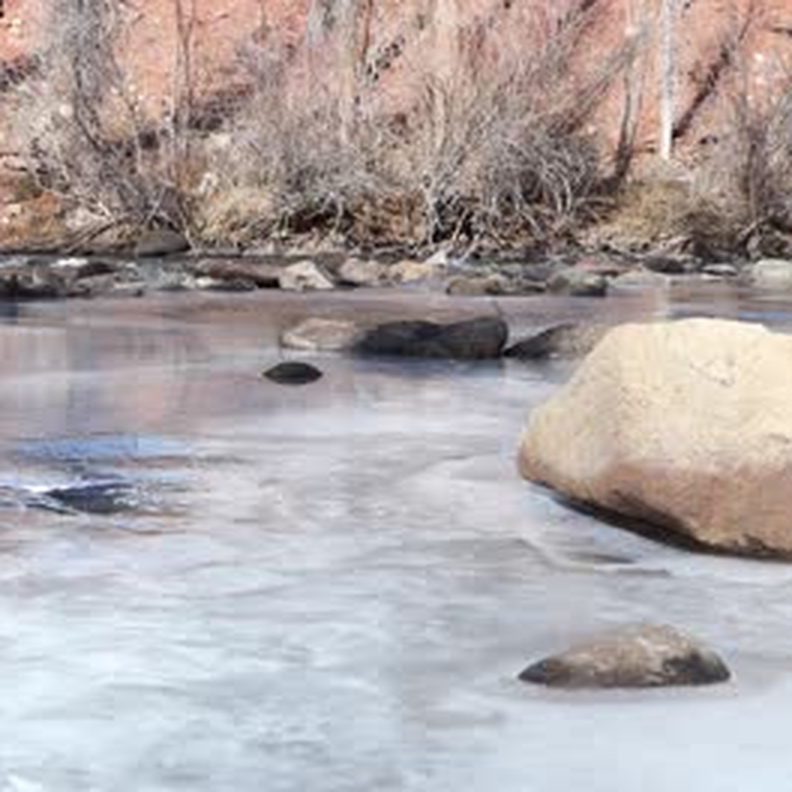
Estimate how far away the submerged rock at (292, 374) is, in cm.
882.0
